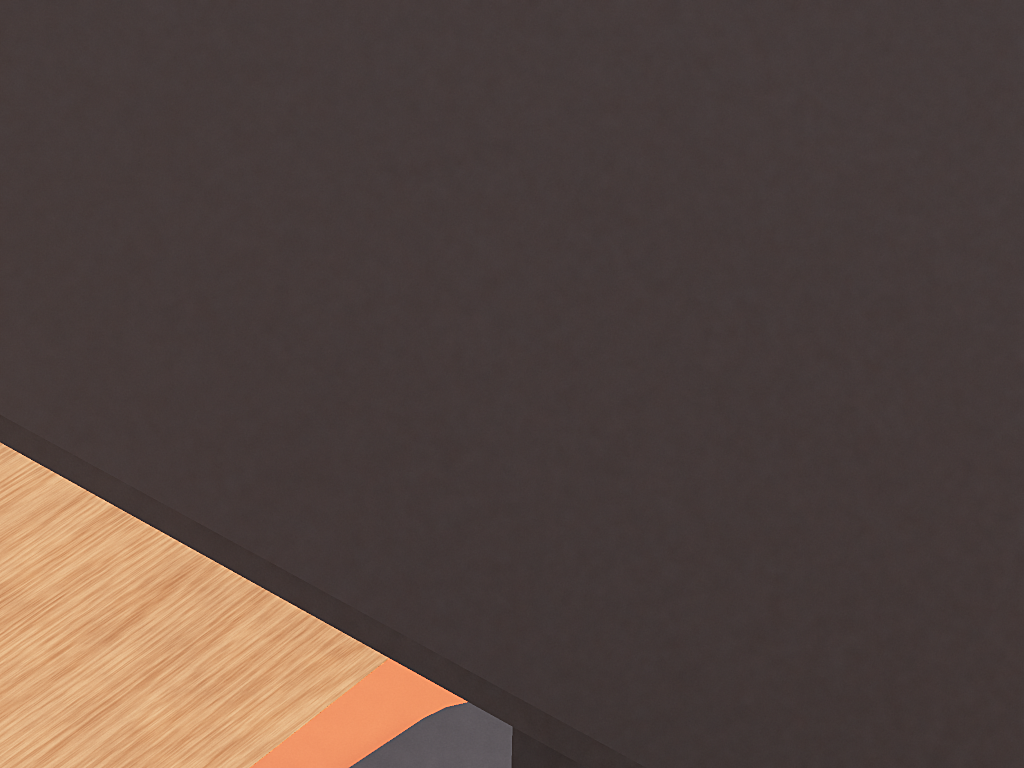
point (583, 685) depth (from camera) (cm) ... 75.9
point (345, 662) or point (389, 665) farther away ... point (345, 662)
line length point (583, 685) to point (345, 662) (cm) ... 133.4
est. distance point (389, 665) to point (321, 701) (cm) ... 109.6
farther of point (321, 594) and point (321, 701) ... point (321, 701)
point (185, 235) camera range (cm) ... 79.9
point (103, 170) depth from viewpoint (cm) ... 81.2
